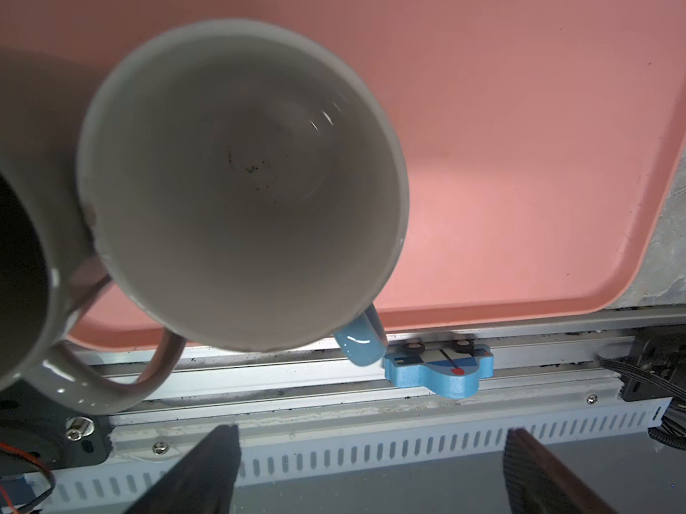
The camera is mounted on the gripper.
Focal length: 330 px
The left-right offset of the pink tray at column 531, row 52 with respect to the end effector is 8.5 centimeters to the right.
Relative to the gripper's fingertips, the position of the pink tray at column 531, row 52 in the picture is higher.
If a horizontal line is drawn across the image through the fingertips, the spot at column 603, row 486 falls below it.
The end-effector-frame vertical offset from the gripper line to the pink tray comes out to 9.4 centimeters up.
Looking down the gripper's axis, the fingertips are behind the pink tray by 14.5 centimeters.
